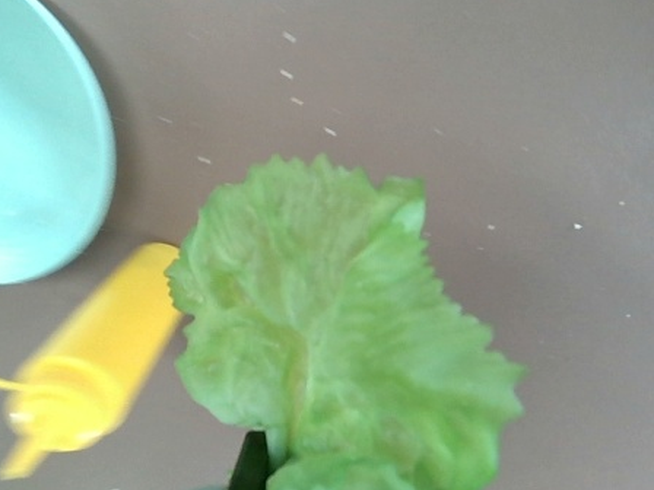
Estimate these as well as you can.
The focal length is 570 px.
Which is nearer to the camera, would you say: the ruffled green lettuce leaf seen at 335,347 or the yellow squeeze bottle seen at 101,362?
The ruffled green lettuce leaf is closer.
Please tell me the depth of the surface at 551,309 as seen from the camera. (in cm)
Somewhere near 36.8 cm.
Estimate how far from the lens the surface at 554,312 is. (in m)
I'd estimate 0.369 m.
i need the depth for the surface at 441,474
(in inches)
The camera is 4.6 in from the surface at 441,474.
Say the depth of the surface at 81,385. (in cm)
Approximately 25.8 cm.
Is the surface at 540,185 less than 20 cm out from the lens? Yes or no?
No.
